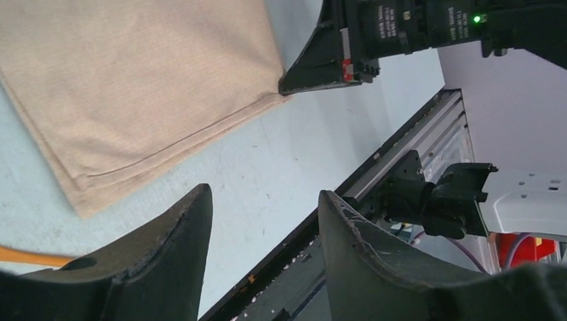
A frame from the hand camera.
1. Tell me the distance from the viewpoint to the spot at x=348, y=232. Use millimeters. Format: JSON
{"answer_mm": 97}
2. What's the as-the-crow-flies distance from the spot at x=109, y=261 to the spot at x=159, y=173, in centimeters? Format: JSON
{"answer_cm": 25.9}
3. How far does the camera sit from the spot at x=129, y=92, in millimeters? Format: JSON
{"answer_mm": 302}
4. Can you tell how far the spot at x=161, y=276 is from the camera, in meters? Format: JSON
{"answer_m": 0.078}
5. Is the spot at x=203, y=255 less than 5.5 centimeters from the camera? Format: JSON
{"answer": false}
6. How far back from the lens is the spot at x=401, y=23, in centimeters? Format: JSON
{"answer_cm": 32.6}
